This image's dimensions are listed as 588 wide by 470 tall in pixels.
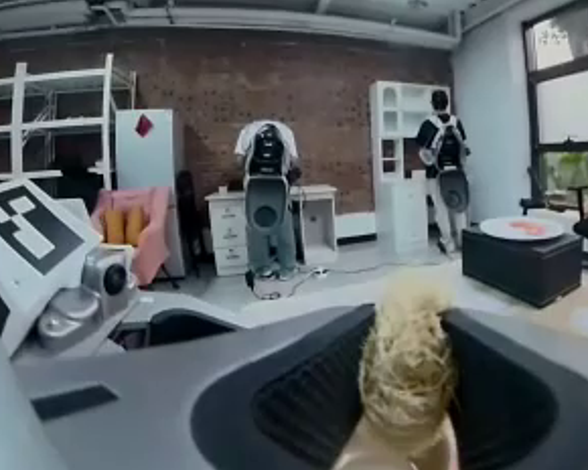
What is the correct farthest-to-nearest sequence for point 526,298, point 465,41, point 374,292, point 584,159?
point 465,41, point 584,159, point 374,292, point 526,298

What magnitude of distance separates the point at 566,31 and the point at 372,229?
3255mm

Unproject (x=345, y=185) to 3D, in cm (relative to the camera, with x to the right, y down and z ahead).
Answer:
(59.7, -58.2, 362.2)

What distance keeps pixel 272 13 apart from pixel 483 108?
2697 millimetres

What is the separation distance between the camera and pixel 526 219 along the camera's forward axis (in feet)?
1.579

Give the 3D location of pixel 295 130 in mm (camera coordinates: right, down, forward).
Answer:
(-29, -1161, 3411)

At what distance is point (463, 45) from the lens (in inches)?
118.39

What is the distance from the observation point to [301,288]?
9.096 feet

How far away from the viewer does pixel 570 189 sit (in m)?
1.510

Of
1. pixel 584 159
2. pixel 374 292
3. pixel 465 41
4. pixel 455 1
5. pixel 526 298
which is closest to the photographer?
pixel 526 298

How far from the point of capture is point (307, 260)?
3388mm

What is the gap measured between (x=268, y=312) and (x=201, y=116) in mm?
3218

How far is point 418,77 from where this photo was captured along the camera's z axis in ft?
11.056

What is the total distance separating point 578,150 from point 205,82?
4.038 metres

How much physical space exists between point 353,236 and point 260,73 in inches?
86.71

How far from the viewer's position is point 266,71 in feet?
10.603

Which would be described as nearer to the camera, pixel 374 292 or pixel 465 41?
pixel 374 292

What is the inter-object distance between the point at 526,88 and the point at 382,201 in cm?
215.3

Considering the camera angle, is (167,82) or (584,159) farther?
(167,82)

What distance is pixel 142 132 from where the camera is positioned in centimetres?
270.5

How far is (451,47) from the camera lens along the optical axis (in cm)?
304.5

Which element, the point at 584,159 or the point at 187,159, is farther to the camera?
the point at 187,159

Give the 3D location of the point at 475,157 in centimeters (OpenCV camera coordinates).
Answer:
(223.1, -92.4, 326.1)
